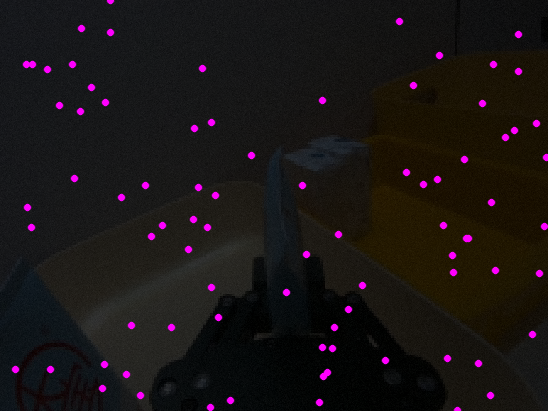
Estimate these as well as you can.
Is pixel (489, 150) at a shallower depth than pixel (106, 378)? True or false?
false

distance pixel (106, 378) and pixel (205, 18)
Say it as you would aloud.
three hundred eleven millimetres

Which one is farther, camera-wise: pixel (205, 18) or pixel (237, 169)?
pixel (237, 169)

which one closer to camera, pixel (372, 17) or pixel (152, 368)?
pixel (152, 368)

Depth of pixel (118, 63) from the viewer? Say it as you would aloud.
three hundred one millimetres

